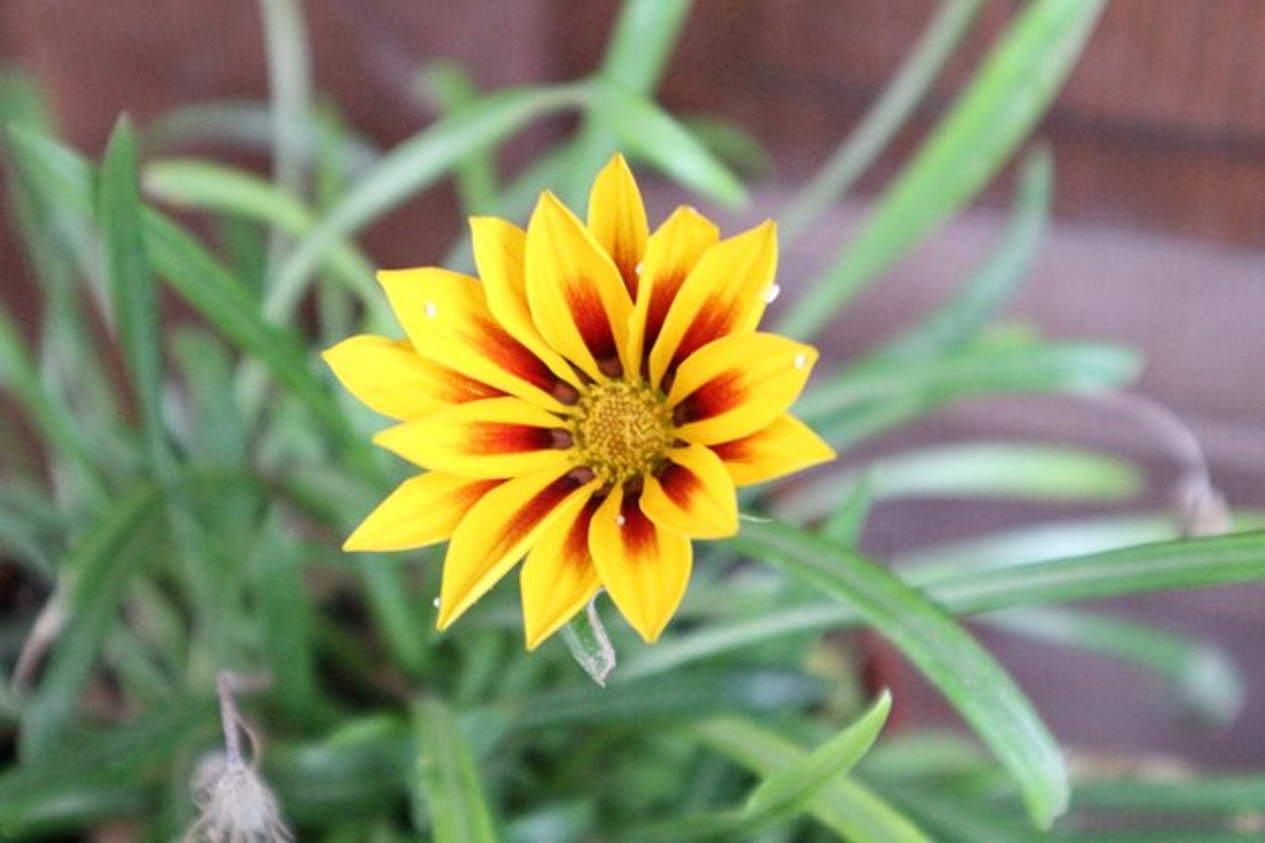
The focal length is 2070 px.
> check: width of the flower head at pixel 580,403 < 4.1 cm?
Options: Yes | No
No
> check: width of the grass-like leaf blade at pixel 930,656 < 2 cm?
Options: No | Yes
Yes
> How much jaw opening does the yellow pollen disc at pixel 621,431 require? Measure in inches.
0.6 in
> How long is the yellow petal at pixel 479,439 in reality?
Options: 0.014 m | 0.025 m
0.025 m
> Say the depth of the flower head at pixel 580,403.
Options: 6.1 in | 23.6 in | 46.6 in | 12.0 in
12.0 in
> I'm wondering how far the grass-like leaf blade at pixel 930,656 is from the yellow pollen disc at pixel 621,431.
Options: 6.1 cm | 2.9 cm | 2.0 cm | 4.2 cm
6.1 cm
